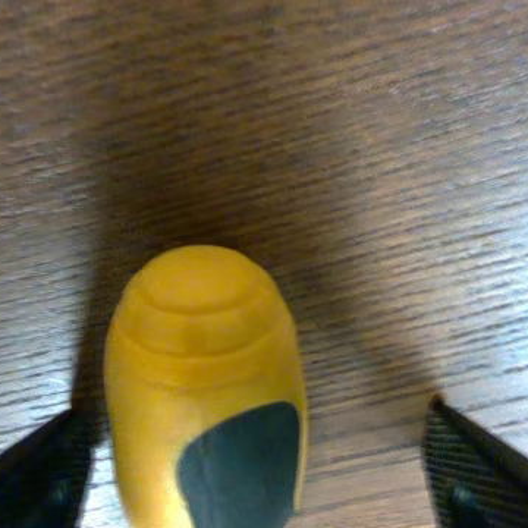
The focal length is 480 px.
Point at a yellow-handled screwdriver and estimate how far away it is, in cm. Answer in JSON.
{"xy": [203, 371], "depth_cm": 6.2}
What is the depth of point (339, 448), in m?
0.099
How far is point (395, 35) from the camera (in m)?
0.066
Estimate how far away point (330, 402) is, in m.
0.094
